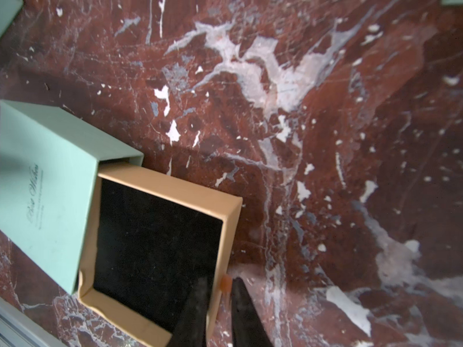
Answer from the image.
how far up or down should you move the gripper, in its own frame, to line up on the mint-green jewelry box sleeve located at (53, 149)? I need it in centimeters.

You need 4.9 centimetres up.

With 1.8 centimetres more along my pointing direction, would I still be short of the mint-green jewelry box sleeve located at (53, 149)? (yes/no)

yes

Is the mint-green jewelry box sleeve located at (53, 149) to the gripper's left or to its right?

Left, that's it.

